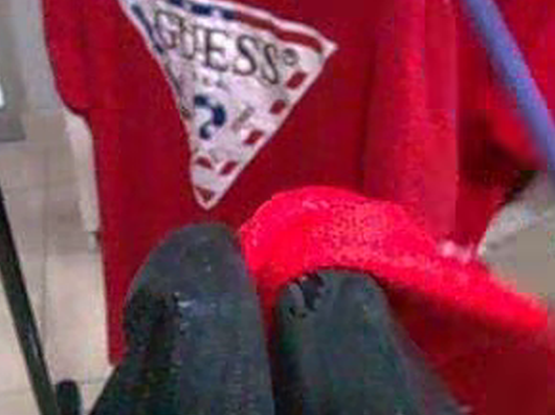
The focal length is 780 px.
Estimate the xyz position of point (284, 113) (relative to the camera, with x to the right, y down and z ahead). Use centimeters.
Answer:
(0.4, -7.3, 62.2)

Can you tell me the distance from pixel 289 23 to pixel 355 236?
0.503 metres

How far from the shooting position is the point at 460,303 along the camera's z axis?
0.319ft

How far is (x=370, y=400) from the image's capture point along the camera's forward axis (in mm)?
65

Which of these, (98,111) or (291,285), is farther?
(98,111)

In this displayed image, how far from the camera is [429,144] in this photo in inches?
20.61

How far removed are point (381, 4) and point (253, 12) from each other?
107 millimetres

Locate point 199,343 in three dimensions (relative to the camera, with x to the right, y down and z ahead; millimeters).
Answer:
(-7, 12, 67)

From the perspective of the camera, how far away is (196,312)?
7.0 cm

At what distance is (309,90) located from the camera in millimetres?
597

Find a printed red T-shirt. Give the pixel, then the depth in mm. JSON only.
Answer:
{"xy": [221, 65], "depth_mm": 626}

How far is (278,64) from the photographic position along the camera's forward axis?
0.598 meters

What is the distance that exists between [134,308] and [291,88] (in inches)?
21.20

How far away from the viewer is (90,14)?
2.289 ft

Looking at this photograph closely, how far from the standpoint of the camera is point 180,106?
2.221ft

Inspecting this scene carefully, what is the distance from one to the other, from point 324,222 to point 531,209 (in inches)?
28.03
